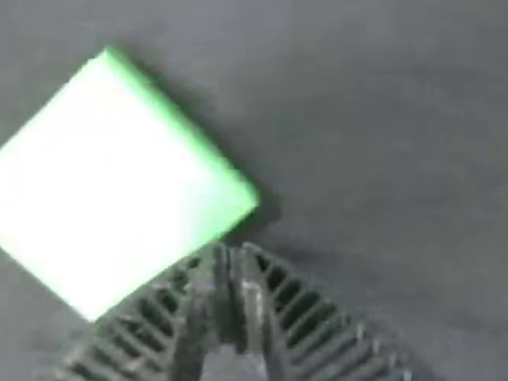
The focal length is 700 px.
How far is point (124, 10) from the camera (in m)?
0.12
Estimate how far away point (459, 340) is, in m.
0.13
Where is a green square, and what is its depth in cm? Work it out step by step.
Position in the image: (108, 184)
Endpoints: (30, 272), (188, 119)
Apparent size = √((188 - 30)² + (272 - 119)²) = 220 px
True size ≈ 3.9 cm
Depth = focal length × true size / apparent size = 700 × 3.9 / 220 = 12.4 cm
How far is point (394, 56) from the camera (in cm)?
12.0
